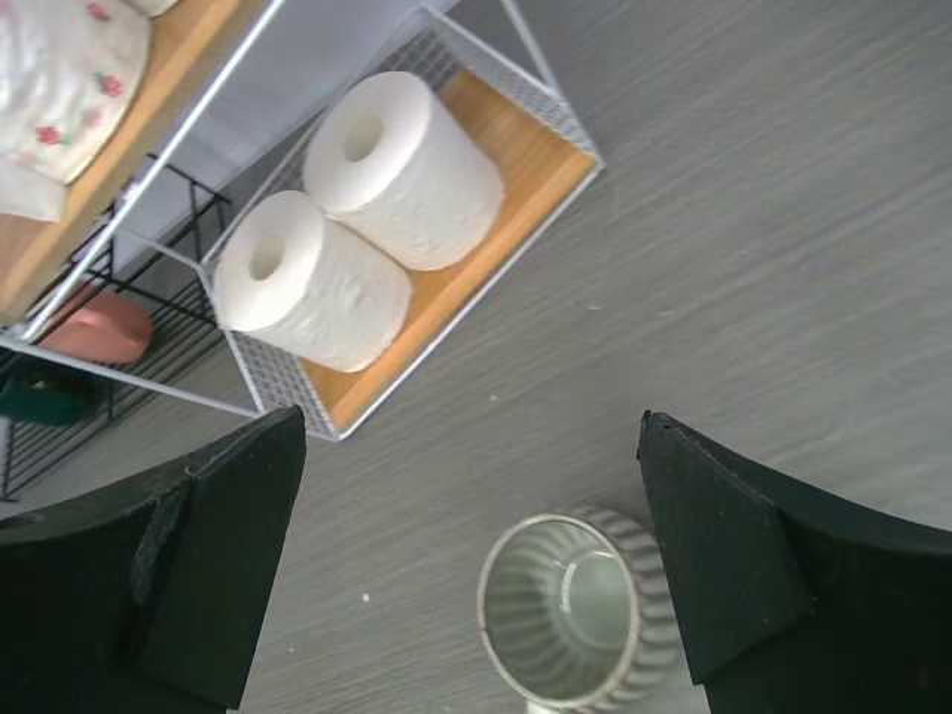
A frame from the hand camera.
Prompt: What's the camera's distance to the white paper towel roll located at (394, 170)? Tell me briefly.
Response: The camera is separated from the white paper towel roll located at (394, 170) by 37.0cm.

Prompt: is the white paper towel roll located at (394, 170) thinner than 20cm across
Answer yes or no.
Response: Yes.

Prompt: Give an estimate of the overall length of the white paper towel roll located at (394, 170). Tell me briefly.
Response: The longest side of the white paper towel roll located at (394, 170) is approximately 14.2cm.

